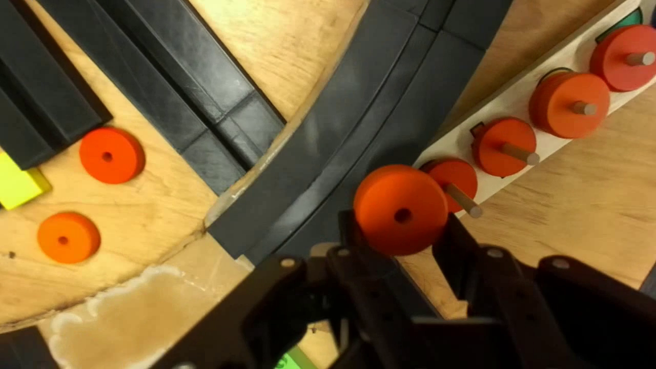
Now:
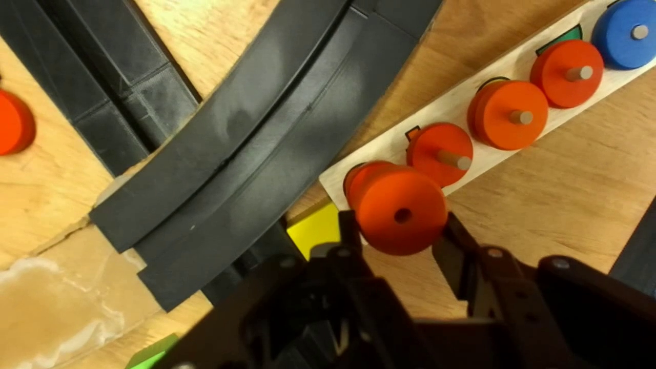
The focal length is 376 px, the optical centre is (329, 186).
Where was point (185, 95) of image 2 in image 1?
[270, 116]
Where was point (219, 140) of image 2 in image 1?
[311, 158]
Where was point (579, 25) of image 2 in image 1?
[639, 8]
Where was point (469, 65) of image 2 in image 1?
[527, 57]
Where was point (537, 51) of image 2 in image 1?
[596, 39]
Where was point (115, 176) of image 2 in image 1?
[217, 192]
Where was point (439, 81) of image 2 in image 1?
[499, 76]
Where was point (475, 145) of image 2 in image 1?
[538, 134]
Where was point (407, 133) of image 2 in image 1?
[471, 129]
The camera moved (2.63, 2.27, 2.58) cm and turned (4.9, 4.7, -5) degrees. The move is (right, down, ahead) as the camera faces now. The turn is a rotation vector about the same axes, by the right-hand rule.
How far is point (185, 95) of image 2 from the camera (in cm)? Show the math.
In image 1: (270, 116)
Lens distortion: small
Corrected for the turn = (270, 116) rotated by (-4.9, -4.7, 5) degrees = (244, 142)
Parallax in x = 244 - 185 = 59 px
Pixels from centre = 244 - 329 = -85 px
Depth = (focal length * move right - pixels from centre * move ahead) / parallax = (376 * 2.63 - (-85) * 2.58) / 59 = (988.88 - (-219.3)) / 59 = 1208.18 / 59 = 20.5 cm
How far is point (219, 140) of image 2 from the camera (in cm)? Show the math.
In image 1: (311, 158)
Lens distortion: small
Corrected for the turn = (311, 158) rotated by (-4.9, -4.7, 5) degrees = (281, 187)
Parallax in x = 281 - 219 = 62 px
Pixels from centre = 281 - 329 = -48 px
Depth = (focal length * move right - pixels from centre * move ahead) / parallax = (376 * 2.63 - (-48) * 2.58) / 62 = (988.88 - (-123.84)) / 62 = 1112.72 / 62 = 17.9 cm
